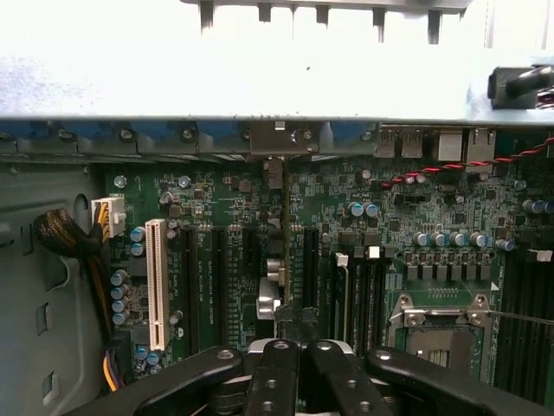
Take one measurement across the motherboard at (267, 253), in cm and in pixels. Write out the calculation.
Actual size: about 27.9 cm
Opposite edges: (110, 251), (509, 257)
Size in pixels = sqrt((509 - 110)^2 + (257 - 251)^2) = 399 px
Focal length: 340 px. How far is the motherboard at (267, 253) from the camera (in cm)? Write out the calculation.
Distance = focal length * actual size / size in pixels = 340 * 27.9 / 399 = 23.8 cm
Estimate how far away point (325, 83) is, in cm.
7.6
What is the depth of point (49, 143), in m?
0.115
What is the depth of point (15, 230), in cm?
15.4
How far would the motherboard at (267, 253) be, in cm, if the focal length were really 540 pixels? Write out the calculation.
Distance = focal length * actual size / size in pixels = 540 * 27.9 / 399 = 37.8 cm
